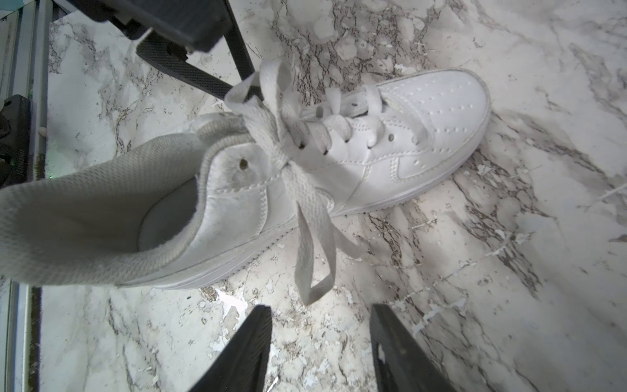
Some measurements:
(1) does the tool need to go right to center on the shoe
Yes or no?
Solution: No.
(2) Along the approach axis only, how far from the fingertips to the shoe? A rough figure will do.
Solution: 2 centimetres.
